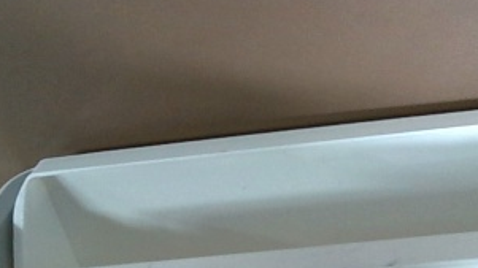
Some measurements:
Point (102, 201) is 20 mm above the table.
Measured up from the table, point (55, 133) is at 0 mm.
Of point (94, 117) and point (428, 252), point (94, 117) is lower.
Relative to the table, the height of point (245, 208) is 20 mm.
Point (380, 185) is 21 mm above the table.
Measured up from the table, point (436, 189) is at 21 mm.
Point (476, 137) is 20 mm above the table.
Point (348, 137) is 18 mm above the table.
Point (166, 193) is 19 mm above the table.
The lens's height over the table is 214 mm.
